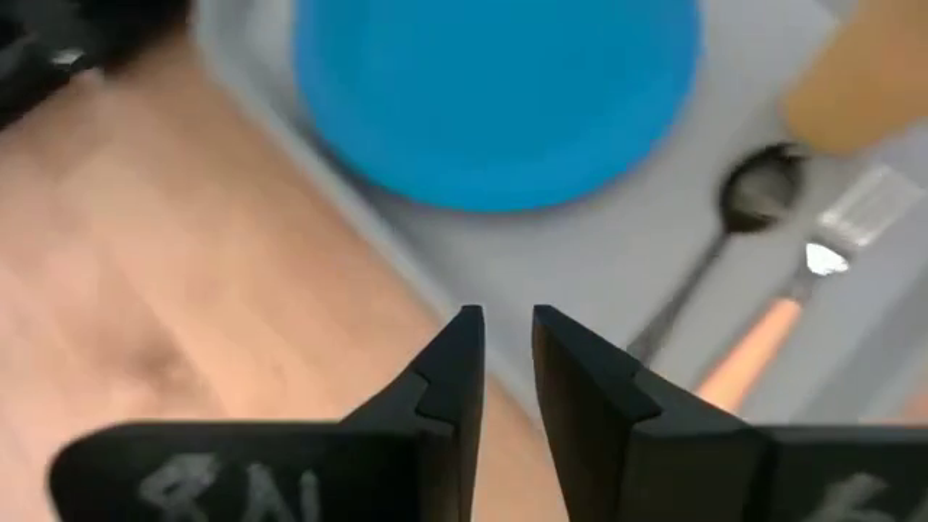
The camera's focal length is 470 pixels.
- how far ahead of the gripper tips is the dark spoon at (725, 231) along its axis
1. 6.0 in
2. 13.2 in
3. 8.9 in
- 1
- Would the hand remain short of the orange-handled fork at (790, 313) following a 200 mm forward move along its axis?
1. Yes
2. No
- 2
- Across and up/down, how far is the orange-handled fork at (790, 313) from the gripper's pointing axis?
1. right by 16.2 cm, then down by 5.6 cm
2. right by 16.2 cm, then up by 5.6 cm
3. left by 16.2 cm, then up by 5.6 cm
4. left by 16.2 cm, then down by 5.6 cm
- 1
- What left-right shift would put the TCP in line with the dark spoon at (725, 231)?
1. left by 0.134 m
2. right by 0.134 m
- 2
